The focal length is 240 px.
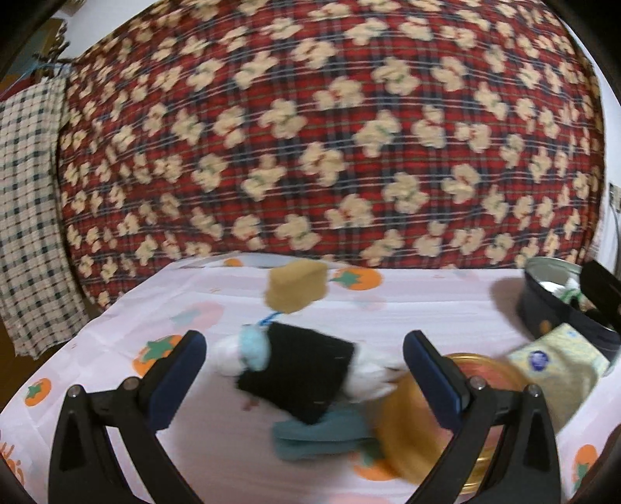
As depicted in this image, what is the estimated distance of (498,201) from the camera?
0.335m

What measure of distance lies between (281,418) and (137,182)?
1.869ft

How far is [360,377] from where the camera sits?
193 mm

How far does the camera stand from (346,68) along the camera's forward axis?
28.2cm

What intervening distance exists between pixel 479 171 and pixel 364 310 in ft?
1.064

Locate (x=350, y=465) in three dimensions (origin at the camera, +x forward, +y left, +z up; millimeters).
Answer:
(124, -34, -145)

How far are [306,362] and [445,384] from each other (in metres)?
0.142

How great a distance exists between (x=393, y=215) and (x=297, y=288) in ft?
0.693

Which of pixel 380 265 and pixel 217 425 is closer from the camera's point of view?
pixel 217 425

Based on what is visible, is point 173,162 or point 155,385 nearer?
point 155,385

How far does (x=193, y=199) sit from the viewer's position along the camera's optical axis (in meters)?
0.428

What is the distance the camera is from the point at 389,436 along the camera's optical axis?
4.49 inches

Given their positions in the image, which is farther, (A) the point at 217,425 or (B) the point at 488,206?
(B) the point at 488,206

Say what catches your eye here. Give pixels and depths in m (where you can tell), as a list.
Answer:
- white cloth (226, 354): 0.245 m
- black knitted cloth (298, 376): 0.185 m
- dark round tin (562, 314)
- round gold tin lid (419, 423): 0.105 m

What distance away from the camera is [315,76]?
29.7 centimetres

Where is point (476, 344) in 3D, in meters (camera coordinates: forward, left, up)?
(0.221, -0.210, -0.096)

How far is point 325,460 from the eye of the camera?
0.130 metres

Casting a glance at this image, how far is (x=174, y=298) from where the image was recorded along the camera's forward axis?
1.218 ft
